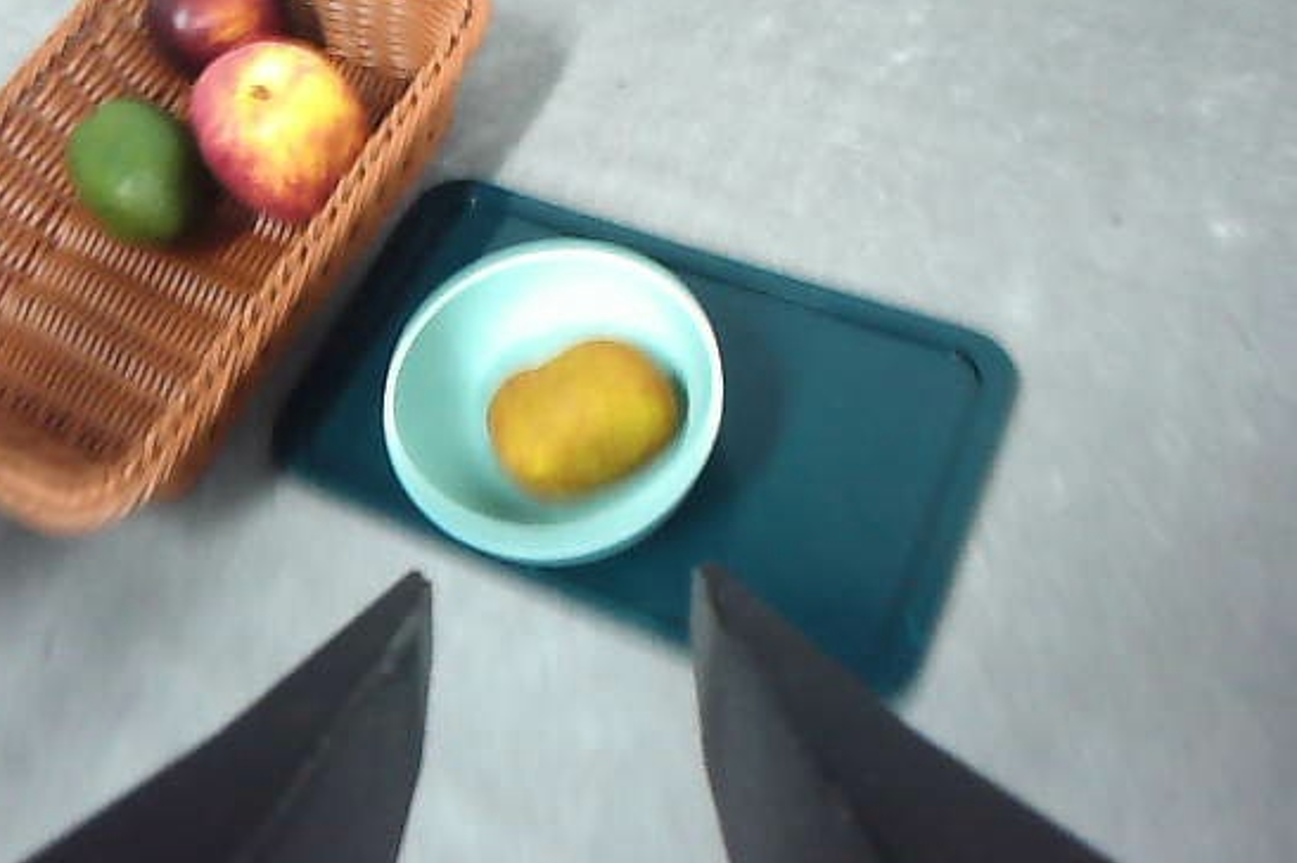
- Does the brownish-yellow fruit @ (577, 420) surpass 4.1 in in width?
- No
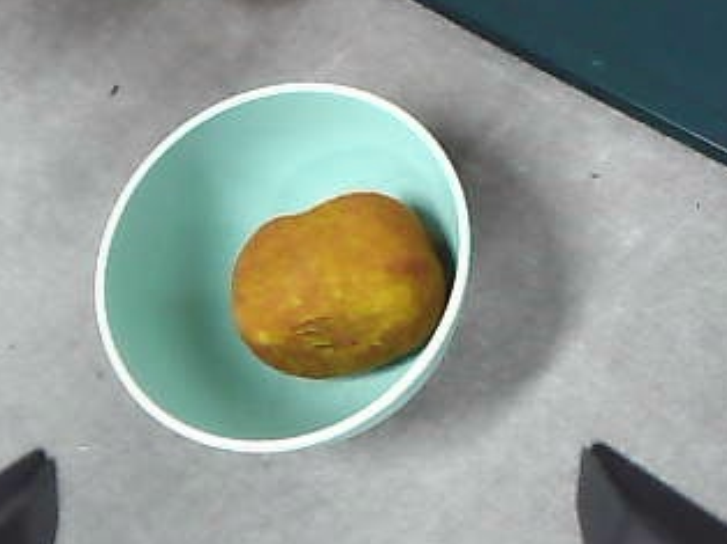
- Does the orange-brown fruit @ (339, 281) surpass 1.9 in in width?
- Yes
